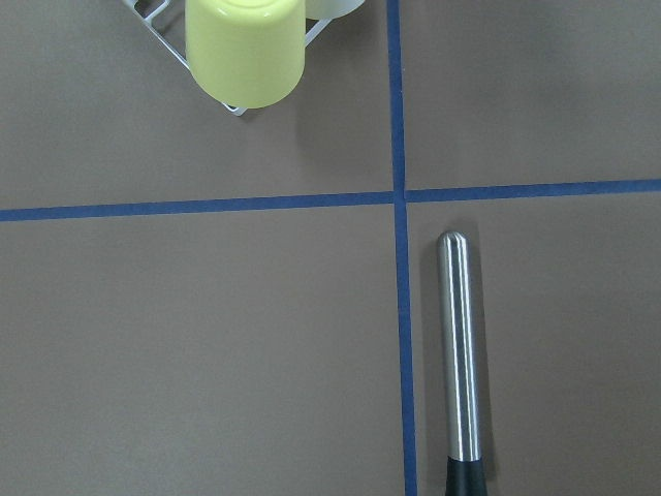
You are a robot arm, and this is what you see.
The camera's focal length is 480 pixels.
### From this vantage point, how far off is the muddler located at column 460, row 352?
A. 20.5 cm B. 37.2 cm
B.

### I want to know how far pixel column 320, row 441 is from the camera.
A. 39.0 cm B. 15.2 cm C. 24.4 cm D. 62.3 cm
A.

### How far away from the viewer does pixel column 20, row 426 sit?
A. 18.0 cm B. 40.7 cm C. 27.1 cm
B.

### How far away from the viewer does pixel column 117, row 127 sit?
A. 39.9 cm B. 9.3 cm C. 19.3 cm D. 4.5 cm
A.

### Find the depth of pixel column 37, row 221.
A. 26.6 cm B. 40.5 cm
B.

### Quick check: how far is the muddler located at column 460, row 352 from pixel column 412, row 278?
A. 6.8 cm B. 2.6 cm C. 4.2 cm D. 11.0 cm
A.

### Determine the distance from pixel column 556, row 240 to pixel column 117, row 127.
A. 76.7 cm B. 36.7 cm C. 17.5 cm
B.

